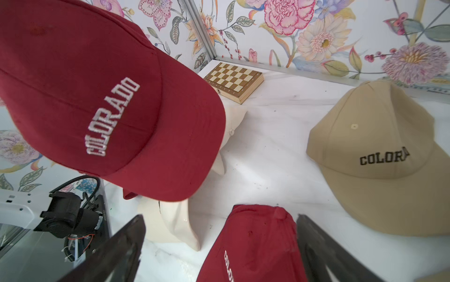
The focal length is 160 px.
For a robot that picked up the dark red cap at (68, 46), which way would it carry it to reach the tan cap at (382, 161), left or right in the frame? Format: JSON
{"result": "right"}
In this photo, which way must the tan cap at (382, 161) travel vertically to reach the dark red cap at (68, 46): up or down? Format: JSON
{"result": "up"}
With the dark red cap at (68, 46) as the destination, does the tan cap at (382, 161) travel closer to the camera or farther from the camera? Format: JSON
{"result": "closer"}
